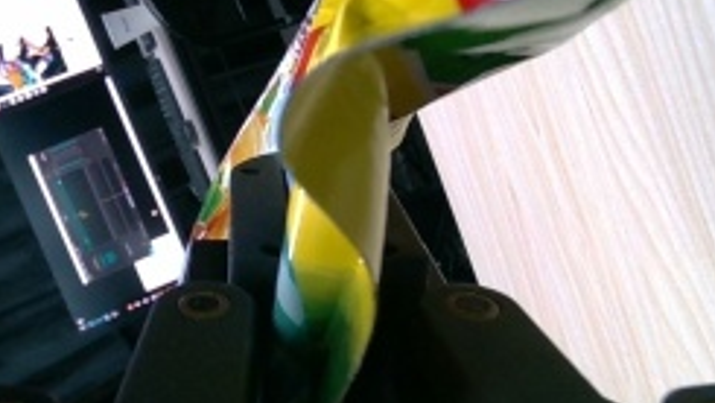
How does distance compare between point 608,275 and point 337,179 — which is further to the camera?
point 608,275

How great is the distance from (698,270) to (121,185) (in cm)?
153.1

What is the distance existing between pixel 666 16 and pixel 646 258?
0.469 feet

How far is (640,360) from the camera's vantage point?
1.426ft

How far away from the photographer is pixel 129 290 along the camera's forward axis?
66.26 inches

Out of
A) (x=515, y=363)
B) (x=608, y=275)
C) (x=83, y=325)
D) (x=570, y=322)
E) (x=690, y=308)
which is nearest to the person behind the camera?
(x=515, y=363)

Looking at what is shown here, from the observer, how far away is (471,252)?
603mm

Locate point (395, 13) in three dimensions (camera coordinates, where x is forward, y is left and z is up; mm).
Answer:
(74, -4, 21)

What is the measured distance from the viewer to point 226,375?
0.064 metres

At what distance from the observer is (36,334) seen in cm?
200.5

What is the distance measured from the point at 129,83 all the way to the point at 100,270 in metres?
0.525

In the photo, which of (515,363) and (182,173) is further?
(182,173)

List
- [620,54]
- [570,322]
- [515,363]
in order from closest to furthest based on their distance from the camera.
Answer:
[515,363] < [620,54] < [570,322]

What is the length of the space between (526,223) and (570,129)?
108 mm

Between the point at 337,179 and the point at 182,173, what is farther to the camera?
the point at 182,173

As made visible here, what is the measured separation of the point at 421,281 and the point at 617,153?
1.044 feet

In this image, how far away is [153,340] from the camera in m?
0.068

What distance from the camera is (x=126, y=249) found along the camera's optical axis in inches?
65.76

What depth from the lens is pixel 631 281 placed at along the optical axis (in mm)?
410

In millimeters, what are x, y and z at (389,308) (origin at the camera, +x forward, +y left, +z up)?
(86, -4, -14)

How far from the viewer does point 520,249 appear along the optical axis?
518 millimetres

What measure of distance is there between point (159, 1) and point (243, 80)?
2.854 feet

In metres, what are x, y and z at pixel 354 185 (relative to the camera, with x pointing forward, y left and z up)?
(0.072, 0.001, 0.002)
